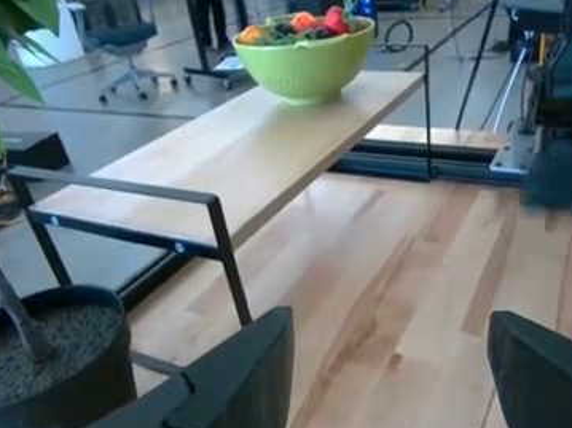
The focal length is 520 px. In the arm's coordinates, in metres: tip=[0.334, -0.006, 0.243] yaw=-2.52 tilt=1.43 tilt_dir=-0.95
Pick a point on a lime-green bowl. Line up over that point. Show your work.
Lime-green bowl: at (306, 69)
Spot straight below the gripper: below the image
Gap right in the image ~ -0.048 m
Gap up in the image ~ 0.435 m
Image right, in the arm's axes = (cos(yaw), sin(yaw)) = (cos(-2.52), sin(-2.52)) = (-0.813, -0.582)
Image up, in the arm's axes = (-sin(yaw), cos(yaw)) = (0.582, -0.813)
Move = gap right * image right + gap up * image up = -0.048 * (-0.813, -0.582) + 0.435 * (0.582, -0.813) = (0.292, -0.326) m
Goal = tip + move = (0.334, -0.006) + (0.292, -0.326) = (0.626, -0.332) m
Length of the move = sqrt(0.292**2 + (-0.326)**2) = 0.438 m
Lined up already (within 0.02 m)? 0.438 >= 0.02, so no
